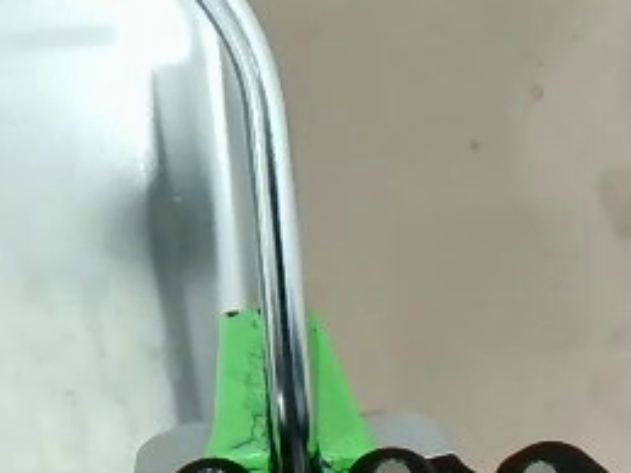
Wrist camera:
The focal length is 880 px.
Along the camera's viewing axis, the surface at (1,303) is 292mm out.
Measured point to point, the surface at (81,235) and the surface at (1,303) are 41mm apart.
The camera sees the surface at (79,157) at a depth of 271mm.
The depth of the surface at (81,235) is 282mm.
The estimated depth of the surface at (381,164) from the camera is 273mm.
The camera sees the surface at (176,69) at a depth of 259mm.
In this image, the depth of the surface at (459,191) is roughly 276mm.
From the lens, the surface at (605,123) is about 269mm away.
